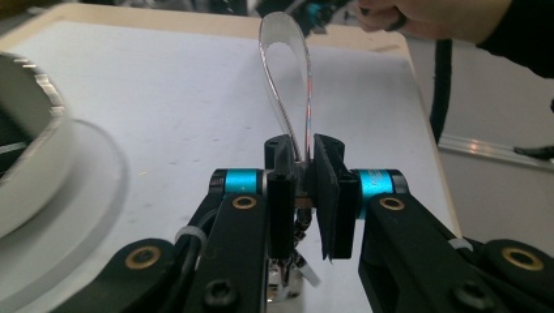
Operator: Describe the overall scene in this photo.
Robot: A black two-fingered gripper with bright blue cylindrical parts reaches over a white-topped table with a light wood-coloured edge. A pale, rounded container is partly visible at the left. At the top, a person's hand in a dark sleeve is near some dark equipment.
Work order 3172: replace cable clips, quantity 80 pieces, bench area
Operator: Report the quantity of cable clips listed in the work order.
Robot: The work order lists 80 pieces.
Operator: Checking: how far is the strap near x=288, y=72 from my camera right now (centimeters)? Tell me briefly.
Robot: I'd say 33.1 cm.
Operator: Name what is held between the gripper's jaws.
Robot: A clear or whitish looped strip
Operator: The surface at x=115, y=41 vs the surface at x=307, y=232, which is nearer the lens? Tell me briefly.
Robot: The surface at x=307, y=232 is nearer the lens.
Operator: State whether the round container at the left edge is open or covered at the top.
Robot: The container is open at the top.
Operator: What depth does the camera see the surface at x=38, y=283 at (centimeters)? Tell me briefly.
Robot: 16.7 cm or so.
